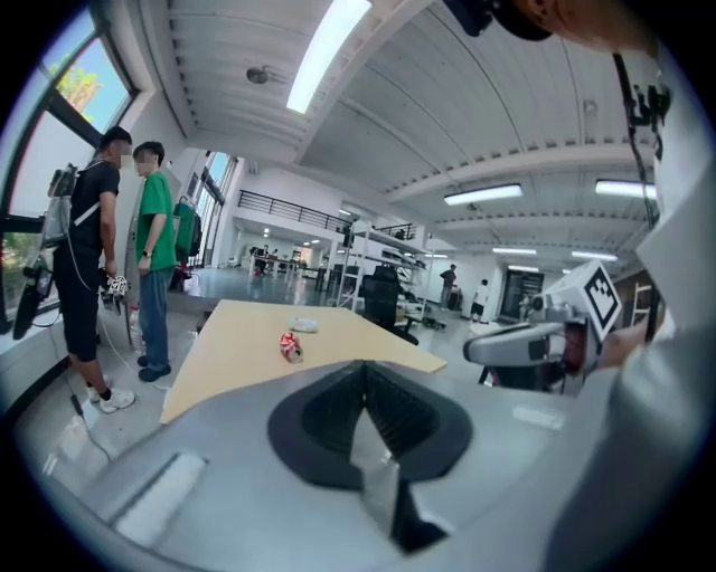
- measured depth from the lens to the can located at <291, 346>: 527 millimeters
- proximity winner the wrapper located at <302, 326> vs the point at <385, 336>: the wrapper located at <302, 326>
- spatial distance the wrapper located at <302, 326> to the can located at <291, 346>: 239 millimeters
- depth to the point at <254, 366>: 430 millimeters
